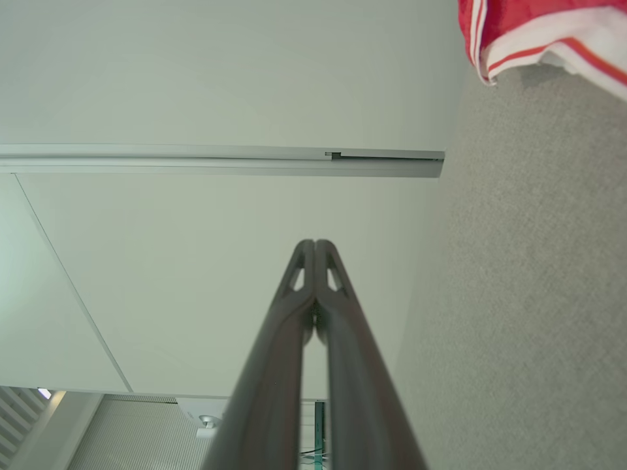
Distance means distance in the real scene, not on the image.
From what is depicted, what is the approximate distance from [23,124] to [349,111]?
703 millimetres

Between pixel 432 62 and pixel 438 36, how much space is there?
4.3 cm

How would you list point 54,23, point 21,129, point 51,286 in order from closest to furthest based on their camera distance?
point 54,23 < point 21,129 < point 51,286

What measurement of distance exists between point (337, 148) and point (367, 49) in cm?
19.6

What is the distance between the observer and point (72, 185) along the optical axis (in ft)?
2.460

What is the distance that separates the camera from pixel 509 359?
0.224 meters

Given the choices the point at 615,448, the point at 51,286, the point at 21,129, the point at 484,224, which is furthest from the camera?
the point at 51,286

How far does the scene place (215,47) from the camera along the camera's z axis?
1.912ft

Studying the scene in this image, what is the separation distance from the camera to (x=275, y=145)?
0.697 meters

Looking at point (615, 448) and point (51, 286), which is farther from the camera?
point (51, 286)

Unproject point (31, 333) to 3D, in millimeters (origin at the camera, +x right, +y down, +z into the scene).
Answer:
(-949, 331, 1065)

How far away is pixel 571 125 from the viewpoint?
17.1cm

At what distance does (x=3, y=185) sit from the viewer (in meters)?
0.748

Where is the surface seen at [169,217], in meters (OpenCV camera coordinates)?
(-0.360, -0.044, 0.805)

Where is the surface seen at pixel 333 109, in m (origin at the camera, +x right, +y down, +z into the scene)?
(0.039, -0.253, 0.645)

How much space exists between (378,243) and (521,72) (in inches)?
25.06

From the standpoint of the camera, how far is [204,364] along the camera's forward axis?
117.5 centimetres

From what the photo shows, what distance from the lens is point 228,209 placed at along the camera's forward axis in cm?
79.2

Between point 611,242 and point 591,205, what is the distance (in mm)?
22

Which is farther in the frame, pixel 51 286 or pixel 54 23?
pixel 51 286

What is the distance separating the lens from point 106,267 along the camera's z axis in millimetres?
900

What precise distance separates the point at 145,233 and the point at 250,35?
0.546 metres

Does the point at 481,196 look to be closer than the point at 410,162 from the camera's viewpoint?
Yes
